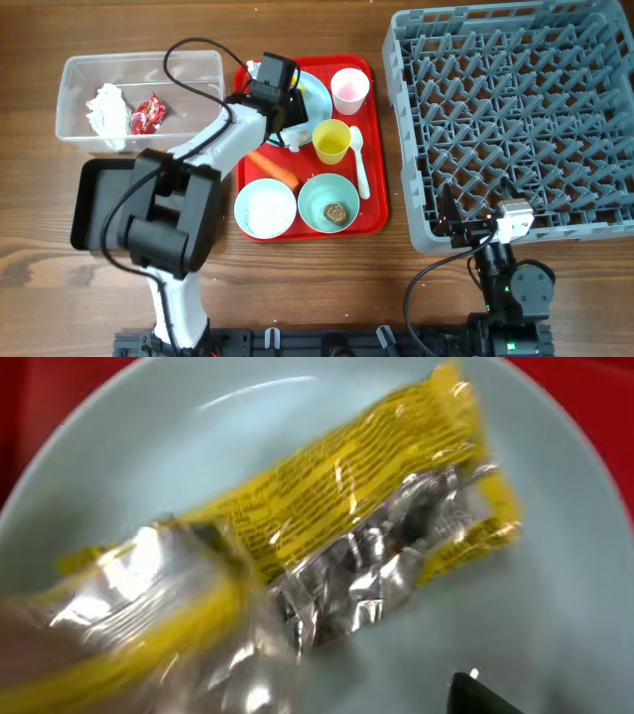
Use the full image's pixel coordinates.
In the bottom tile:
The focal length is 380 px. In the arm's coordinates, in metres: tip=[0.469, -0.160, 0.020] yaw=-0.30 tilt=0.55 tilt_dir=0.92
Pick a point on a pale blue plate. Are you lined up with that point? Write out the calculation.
Pale blue plate: pixel (555, 559)
Where the gripper would land: (307, 673)
Offset right in the picture ≈ 0.085 m
Offset up in the picture ≈ 0.037 m
Picture right, in the arm's axes = (cos(yaw), sin(yaw)) = (cos(-0.30), sin(-0.30)) = (0.955, -0.296)
Picture up, in the arm's axes = (-sin(yaw), cos(yaw)) = (0.296, 0.955)
Move = offset right * picture right + offset up * picture up = 0.085 * (0.955, -0.296) + 0.037 * (0.296, 0.955) = (0.092, 0.010) m
Goal = tip + move = (0.469, -0.160) + (0.092, 0.010) = (0.561, -0.150) m
Distance to move = sqrt(0.092^2 + 0.010^2) = 0.093 m
Lined up (within 0.02 m)? 0.093 >= 0.02, so no
